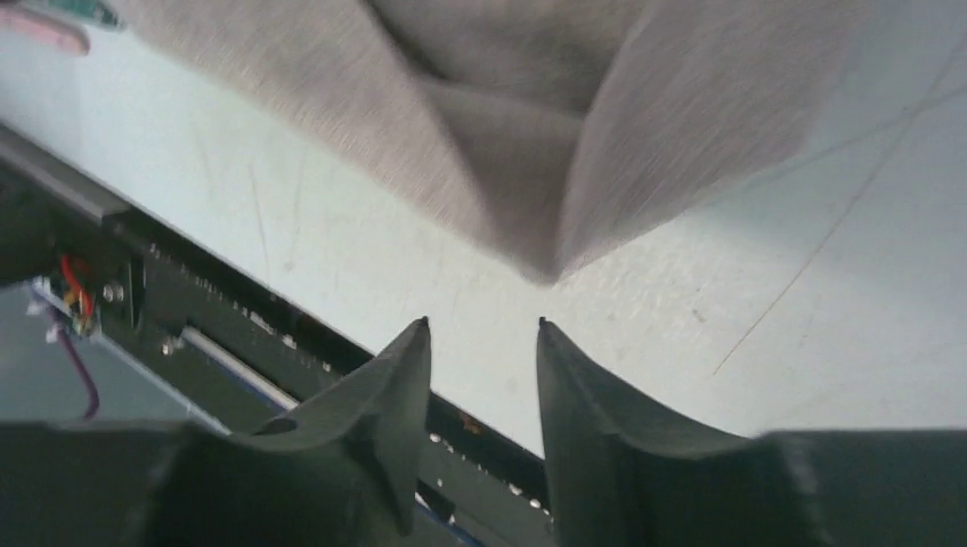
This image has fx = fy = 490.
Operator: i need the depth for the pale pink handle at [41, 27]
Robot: 293 millimeters
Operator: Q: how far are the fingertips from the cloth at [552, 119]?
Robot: 89 millimeters
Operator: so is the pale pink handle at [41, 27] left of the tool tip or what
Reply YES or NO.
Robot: YES
